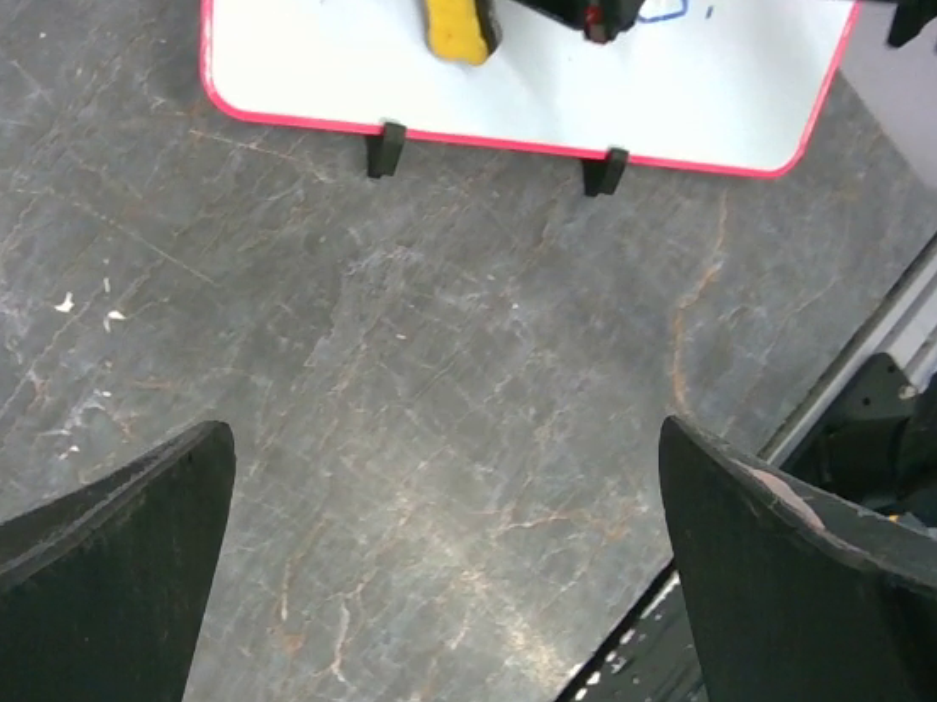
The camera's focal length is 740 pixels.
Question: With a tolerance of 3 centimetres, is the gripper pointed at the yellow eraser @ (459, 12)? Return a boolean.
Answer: False

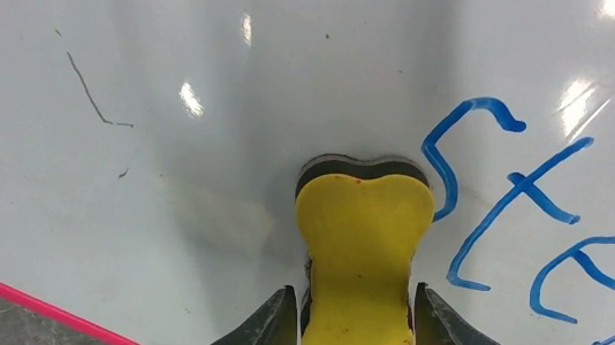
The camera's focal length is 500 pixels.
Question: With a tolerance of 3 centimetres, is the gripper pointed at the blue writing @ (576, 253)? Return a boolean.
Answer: False

